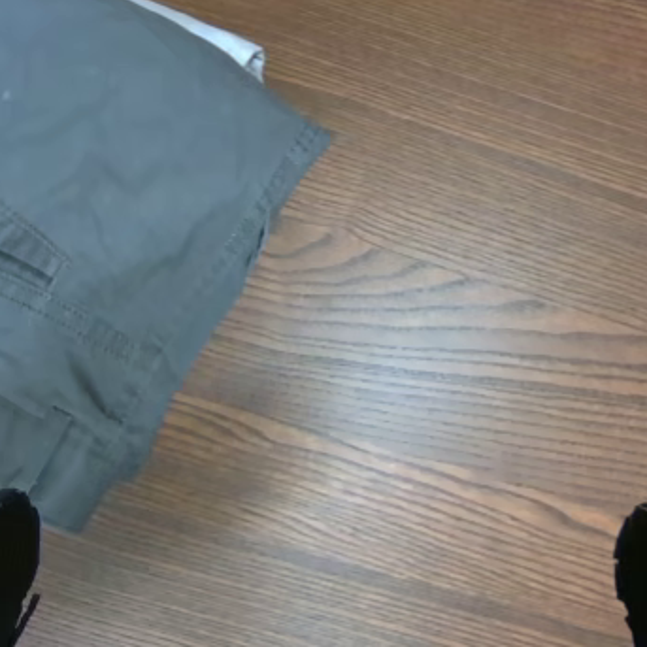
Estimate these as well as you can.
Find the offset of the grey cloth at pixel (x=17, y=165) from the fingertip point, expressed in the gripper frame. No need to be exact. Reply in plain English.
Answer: Approximately 16cm to the left, 0cm up and 24cm forward.
